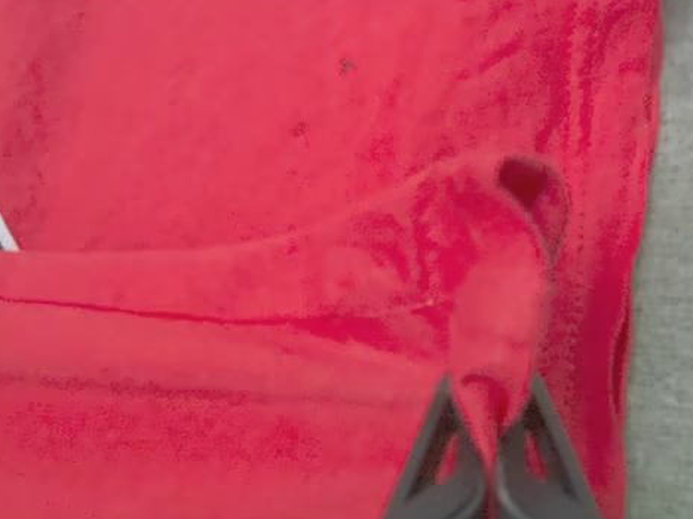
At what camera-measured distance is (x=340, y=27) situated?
184 millimetres

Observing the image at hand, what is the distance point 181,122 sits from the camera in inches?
7.34

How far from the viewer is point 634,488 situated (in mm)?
115

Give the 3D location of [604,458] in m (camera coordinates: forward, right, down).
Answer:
(0.115, 0.043, 0.033)

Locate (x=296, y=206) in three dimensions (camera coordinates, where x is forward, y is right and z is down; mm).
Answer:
(165, -10, -11)

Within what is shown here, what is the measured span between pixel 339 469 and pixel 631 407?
0.055m

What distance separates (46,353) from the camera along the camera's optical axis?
0.538ft

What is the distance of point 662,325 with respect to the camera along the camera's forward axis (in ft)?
0.408

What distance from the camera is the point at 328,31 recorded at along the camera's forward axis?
0.607 ft

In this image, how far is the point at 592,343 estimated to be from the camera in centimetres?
12.3

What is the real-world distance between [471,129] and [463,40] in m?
0.023

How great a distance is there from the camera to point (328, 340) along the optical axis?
140mm

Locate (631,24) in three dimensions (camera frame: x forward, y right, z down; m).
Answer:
(0.151, 0.060, -0.050)

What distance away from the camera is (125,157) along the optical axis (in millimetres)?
187

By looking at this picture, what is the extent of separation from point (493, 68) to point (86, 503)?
4.84 inches

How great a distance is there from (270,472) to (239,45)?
0.351 ft

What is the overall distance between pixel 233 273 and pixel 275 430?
0.111ft
